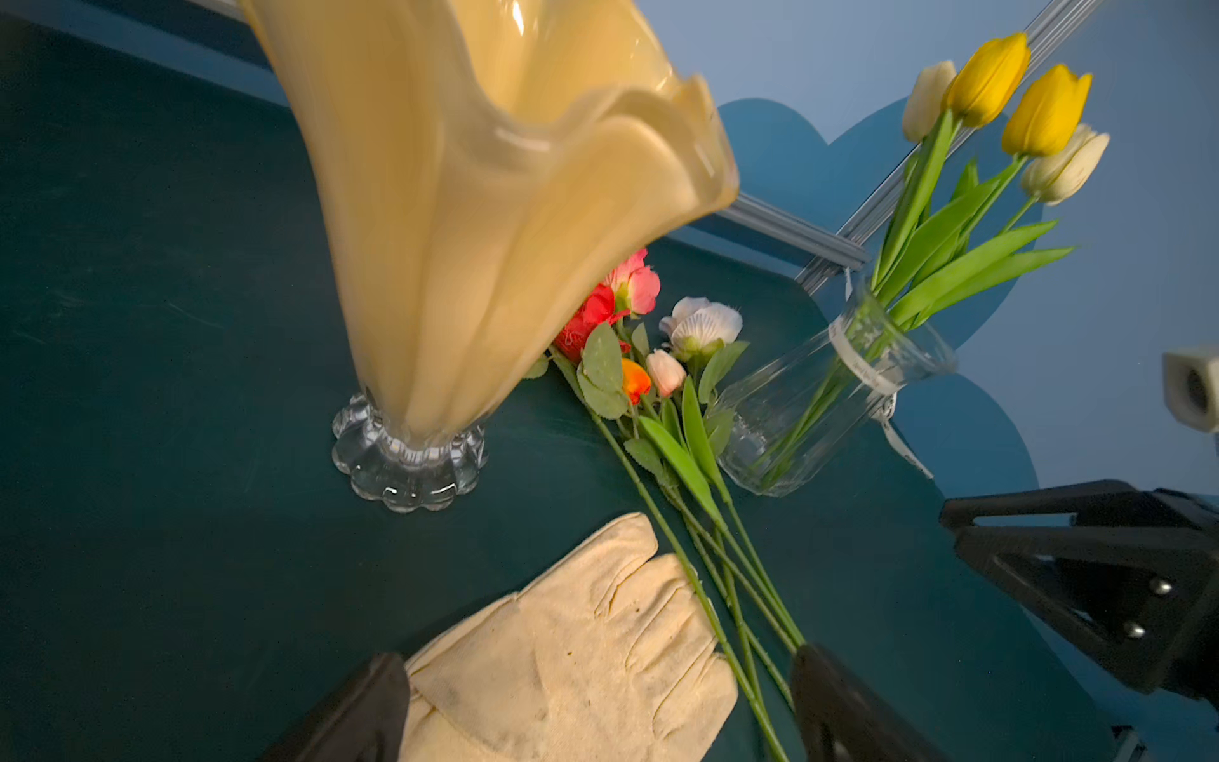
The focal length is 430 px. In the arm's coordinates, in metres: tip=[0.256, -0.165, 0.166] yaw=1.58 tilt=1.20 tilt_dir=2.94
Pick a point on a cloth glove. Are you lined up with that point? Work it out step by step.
Cloth glove: pixel (586, 670)
Spot straight below the gripper: (454, 716)
Gap right in the picture ≈ 0.070 m
Gap up in the picture ≈ 0.023 m
Picture right, in the arm's axes = (cos(yaw), sin(yaw)) = (cos(1.58), sin(1.58)) = (-0.009, 1.000)
Picture up, in the arm's axes = (-sin(yaw), cos(yaw)) = (-1.000, -0.009)
Move = gap right * picture right + gap up * picture up = 0.070 * (-0.009, 1.000) + 0.023 * (-1.000, -0.009) = (-0.024, 0.070) m
Goal = tip + move = (0.256, -0.165) + (-0.024, 0.070) = (0.232, -0.095) m
Length of the move = sqrt((-0.024)^2 + 0.070^2) = 0.074 m
Lined up (within 0.02 m)? 0.074 >= 0.02, so no
